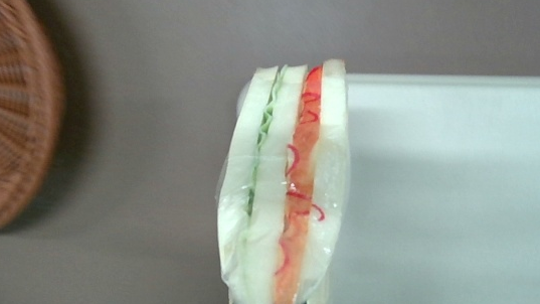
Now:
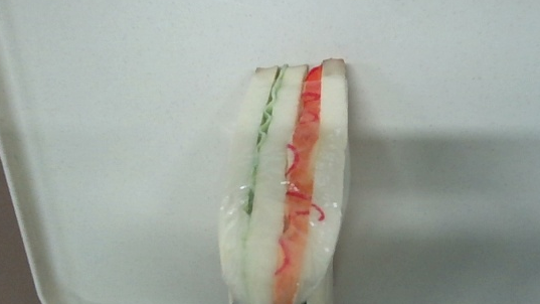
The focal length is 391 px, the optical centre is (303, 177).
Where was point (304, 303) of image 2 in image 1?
on the gripper
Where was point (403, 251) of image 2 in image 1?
[479, 287]
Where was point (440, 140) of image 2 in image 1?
[506, 226]
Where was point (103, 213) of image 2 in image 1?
hidden
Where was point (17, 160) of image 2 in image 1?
hidden
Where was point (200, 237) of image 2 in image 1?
[355, 275]
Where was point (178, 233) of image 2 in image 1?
[341, 272]
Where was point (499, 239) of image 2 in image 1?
[535, 281]
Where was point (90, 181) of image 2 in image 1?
hidden
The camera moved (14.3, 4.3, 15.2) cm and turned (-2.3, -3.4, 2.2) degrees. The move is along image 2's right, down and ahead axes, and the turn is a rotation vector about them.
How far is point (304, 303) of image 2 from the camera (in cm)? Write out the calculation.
In image 1: it moves with the camera, so can't triangulate
Depth by eye ≈ 13.8 cm
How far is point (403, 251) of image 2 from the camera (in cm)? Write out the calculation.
In image 1: (479, 287)
Lens distortion: small
Without the rotation = (479, 287) rotated by (2.3, 3.4, -2.2) degrees = (510, 266)
Shift in x = 510 - 403 = 107 px
Pixels from centre = 510 - 303 = 207 px
Depth = (focal length · move right - pixels from centre · move ahead) / shift = (391 · 14.3 - 207 · 15.2) / 107 = (5591.3 - 3146.4) / 107 = 2444.9 / 107 = 22.8 cm
